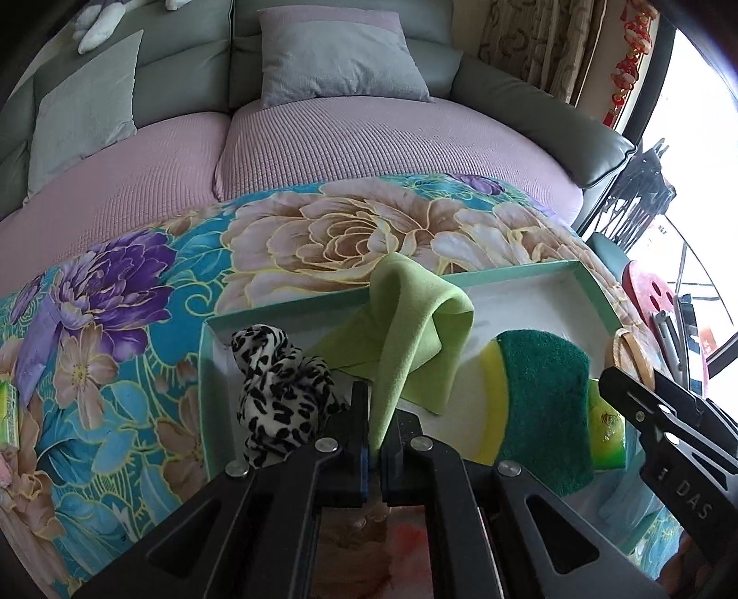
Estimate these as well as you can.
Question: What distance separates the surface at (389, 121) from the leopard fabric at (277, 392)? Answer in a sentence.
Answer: From the surface at (389, 121) to the leopard fabric at (277, 392) it is 48.3 cm.

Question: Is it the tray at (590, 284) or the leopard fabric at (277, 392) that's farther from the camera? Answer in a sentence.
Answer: Measured from the camera, the farther of the tray at (590, 284) and the leopard fabric at (277, 392) is the tray.

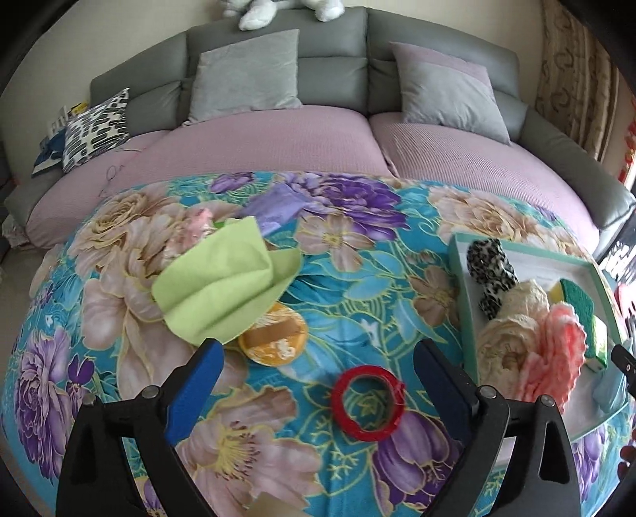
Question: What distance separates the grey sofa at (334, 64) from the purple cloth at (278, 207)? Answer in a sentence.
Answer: From the grey sofa at (334, 64) to the purple cloth at (278, 207) it is 79.3 cm.

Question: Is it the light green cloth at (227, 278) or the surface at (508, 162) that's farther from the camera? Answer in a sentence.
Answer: Measured from the camera, the farther of the light green cloth at (227, 278) and the surface at (508, 162) is the surface at (508, 162).

